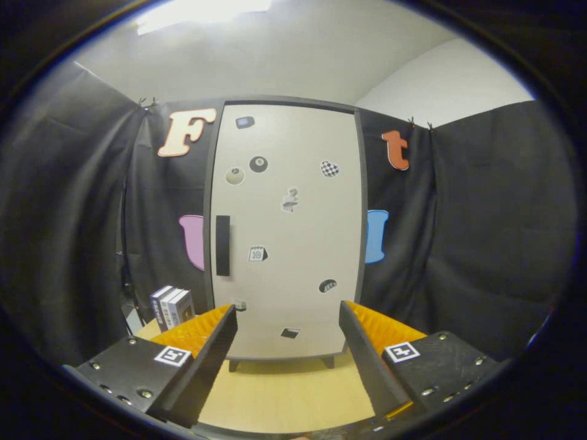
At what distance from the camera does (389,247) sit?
1030mm

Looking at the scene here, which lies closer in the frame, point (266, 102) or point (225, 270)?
point (225, 270)

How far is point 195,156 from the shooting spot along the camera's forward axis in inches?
32.93

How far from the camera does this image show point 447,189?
0.96 m

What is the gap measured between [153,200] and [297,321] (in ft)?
2.90

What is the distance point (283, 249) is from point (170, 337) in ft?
1.21

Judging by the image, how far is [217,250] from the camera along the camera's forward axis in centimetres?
39.8

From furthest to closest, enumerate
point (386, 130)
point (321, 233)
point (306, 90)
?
point (306, 90) > point (386, 130) > point (321, 233)

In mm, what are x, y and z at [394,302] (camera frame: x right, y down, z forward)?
(649, 592, 1060)

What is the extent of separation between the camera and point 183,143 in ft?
2.70

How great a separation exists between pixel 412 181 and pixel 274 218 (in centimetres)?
99.4

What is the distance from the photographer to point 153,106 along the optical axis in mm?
787

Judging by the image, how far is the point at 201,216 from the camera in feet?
2.76

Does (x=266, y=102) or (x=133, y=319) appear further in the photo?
(x=133, y=319)

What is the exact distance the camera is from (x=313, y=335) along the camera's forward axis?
476mm

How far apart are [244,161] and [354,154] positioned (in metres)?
0.28

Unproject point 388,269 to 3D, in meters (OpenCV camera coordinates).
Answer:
(0.549, 0.319, 1.030)
